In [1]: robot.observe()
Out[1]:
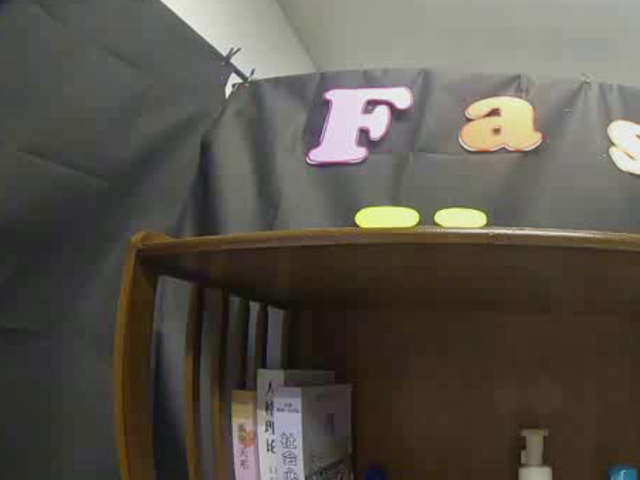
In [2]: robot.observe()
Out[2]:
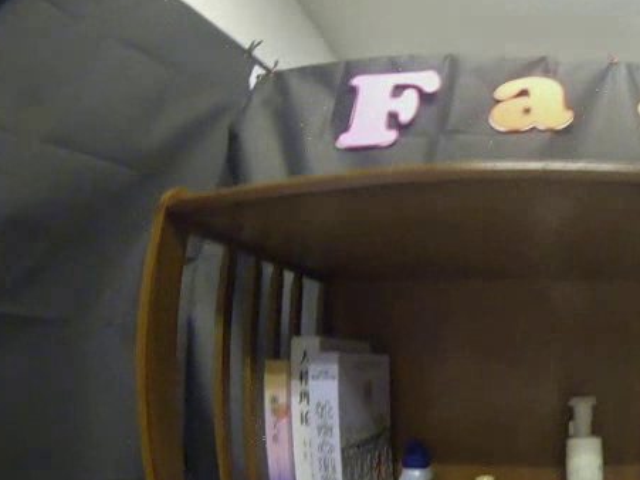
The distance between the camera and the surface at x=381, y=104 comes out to 54.2 inches.
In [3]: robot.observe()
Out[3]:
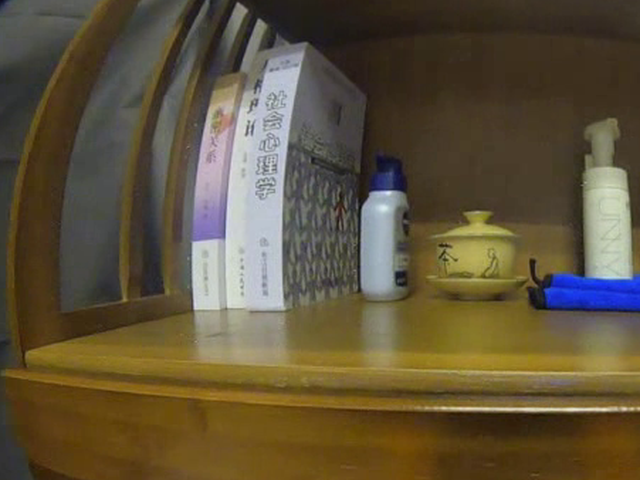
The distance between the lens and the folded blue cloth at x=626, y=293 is 10.6 inches.
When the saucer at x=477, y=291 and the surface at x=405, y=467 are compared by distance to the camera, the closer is the surface at x=405, y=467.
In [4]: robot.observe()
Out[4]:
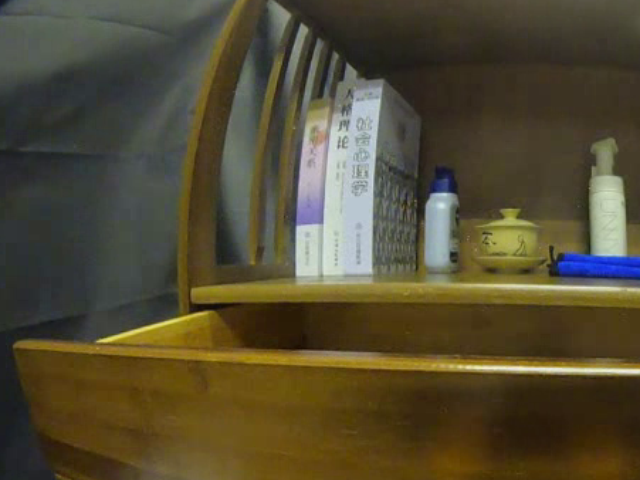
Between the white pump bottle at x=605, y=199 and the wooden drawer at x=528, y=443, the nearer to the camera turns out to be the wooden drawer.
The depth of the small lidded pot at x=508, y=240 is 19.0 inches.
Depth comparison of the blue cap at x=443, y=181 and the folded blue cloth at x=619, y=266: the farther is the blue cap.
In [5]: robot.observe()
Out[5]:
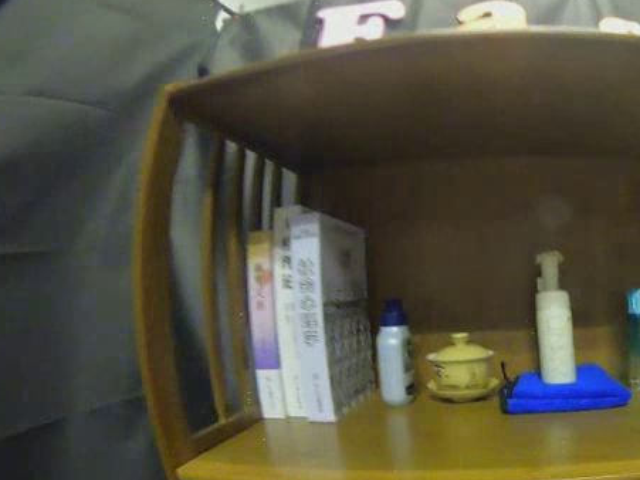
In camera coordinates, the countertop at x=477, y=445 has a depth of 13.3 inches.
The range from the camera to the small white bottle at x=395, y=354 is 20.3 inches.
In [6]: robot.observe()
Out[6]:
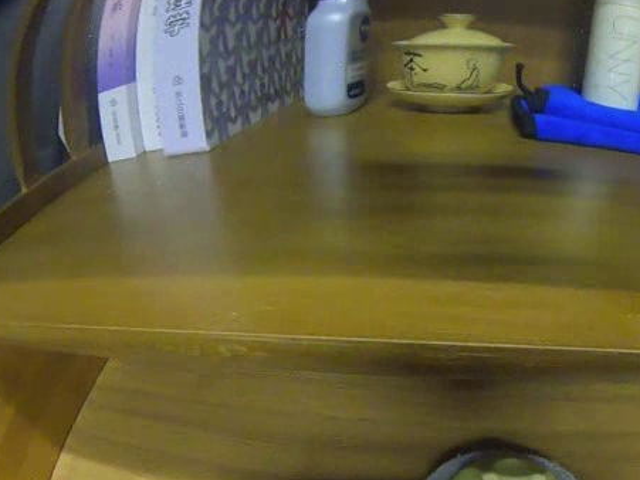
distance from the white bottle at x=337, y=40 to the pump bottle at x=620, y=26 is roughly 7.5 inches
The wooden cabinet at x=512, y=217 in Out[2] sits 13.6 inches from the camera.
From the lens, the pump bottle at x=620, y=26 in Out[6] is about 10.0 inches away.
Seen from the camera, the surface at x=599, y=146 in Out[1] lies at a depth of 45.7 inches.
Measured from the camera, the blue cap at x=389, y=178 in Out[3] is 15.6 inches away.
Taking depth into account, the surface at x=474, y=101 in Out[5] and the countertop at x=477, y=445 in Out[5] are 15.1 inches apart.
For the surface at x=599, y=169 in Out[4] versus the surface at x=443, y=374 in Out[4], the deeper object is the surface at x=599, y=169 in Out[4].
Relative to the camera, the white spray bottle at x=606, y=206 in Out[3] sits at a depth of 13.8 inches.
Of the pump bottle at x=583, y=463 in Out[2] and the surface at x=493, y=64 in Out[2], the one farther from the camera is the surface at x=493, y=64 in Out[2].
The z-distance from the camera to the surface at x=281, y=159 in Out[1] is 53.6 inches.
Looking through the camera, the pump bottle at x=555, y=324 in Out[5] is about 19.1 inches away.
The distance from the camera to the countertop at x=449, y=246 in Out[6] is 5.6 inches.
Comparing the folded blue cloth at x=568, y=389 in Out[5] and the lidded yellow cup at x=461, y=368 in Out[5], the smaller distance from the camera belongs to the folded blue cloth.
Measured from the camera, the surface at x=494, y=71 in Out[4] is 25.0 inches away.
